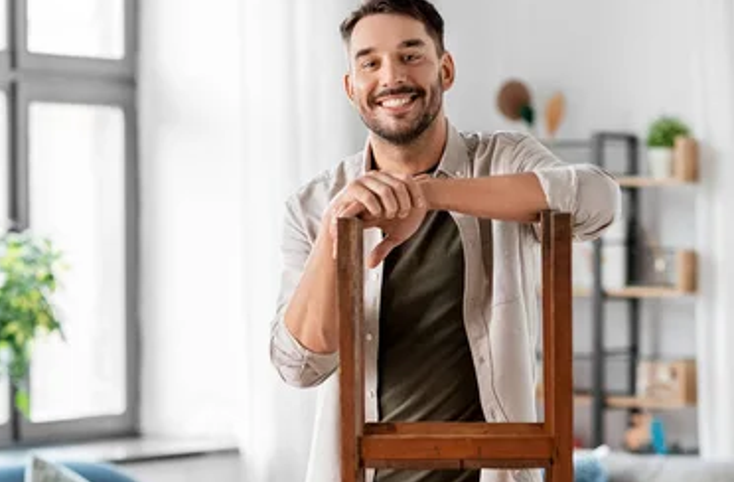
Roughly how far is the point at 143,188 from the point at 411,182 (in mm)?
4763

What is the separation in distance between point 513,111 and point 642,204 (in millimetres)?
578

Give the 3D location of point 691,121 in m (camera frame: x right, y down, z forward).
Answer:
(1.14, -0.42, 7.07)

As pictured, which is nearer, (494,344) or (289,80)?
(494,344)

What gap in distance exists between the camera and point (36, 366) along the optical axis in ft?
21.8

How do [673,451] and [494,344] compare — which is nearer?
[494,344]

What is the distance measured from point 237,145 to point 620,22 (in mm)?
1547

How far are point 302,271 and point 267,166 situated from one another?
4.20 meters

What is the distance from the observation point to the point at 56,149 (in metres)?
6.75

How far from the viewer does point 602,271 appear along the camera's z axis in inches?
284

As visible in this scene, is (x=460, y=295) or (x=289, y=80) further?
(x=289, y=80)

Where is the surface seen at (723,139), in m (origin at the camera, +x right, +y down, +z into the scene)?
(1.20, -0.34, 6.83)

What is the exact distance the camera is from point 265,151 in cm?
677

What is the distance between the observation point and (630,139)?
7250 mm

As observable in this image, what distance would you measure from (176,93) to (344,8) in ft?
2.13

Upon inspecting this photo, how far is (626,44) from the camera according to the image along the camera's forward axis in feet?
24.1

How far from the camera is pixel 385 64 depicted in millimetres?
2476

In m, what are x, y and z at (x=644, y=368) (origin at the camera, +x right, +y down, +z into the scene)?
(0.98, 0.45, 7.14)

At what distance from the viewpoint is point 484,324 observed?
2533 mm

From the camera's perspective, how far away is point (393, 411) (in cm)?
255

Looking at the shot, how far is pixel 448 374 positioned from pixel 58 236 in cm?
438
